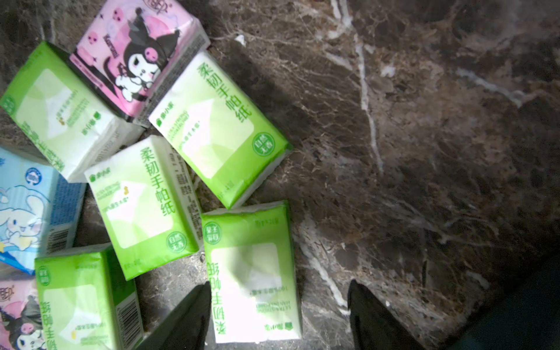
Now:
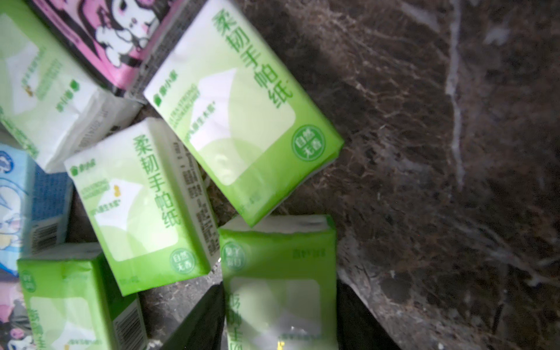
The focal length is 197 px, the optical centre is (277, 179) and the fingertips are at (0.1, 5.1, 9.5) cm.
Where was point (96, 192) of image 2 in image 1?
[109, 192]
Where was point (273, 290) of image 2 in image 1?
[243, 255]
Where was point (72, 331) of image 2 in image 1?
[80, 317]
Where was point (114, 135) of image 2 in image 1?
[125, 149]
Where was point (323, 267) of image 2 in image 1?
[278, 231]
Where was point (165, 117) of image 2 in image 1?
[164, 133]
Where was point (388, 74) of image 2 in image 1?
[322, 98]
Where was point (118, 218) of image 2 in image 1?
[125, 212]
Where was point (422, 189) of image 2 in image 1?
[356, 177]
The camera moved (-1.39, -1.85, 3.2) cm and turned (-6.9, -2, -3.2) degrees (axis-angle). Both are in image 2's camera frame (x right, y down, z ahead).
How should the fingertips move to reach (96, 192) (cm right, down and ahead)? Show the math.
Match in image 1: (109, 192)
Lens distortion: small
Without the rotation = (109, 192) rotated by (6.9, 2, 3.2) degrees = (120, 159)
Disparity in y = 159 − 192 = -33 px
Pixels from centre = 159 − 179 = -20 px
Depth = (focal length × move down − pixels from centre × move ahead) / disparity = (197 × (-1.85) − (-20) × 3.2) / (-33) = (-364.45 − (-64)) / (-33) = -300.45 / (-33) = 9.1 cm
Right of the camera = (x − centre x) × depth / focal length = (96 − 277) × 9.1 / 197 = -8.4 cm
Down from the camera = (y − centre y) × depth / focal length = (192 − 179) × 9.1 / 197 = 0.6 cm
From the fingertips = (right, down, depth) − fingertips = (-8.4, 0.6, 9.1) − (0.1, 5.1, 9.5) = (-8.5, -4.5, -0.4) cm
Would the fingertips close on that exact spot? no
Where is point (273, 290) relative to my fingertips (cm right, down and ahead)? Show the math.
Match in image 1: (243, 255)
Lens distortion: small
Without the rotation = (243, 255) rotated by (6.9, 2, 3.2) degrees = (248, 227)
Disparity in y = 227 − 290 = -63 px
Pixels from centre = 227 − 179 = 48 px
Depth = (focal length × move down − pixels from centre × move ahead) / disparity = (197 × (-1.85) − 48 × 3.2) / (-63) = (-364.45 − 153.6) / (-63) = -518.05 / (-63) = 8.2 cm
Right of the camera ≈ -0.2 cm
Down from the camera ≈ 4.3 cm
From the fingertips = (right, down, depth) − fingertips = (-0.2, 4.3, 8.2) − (0.1, 5.1, 9.5) = (-0.3, -0.8, -1.3) cm
Would the fingertips close on that exact spot? maybe
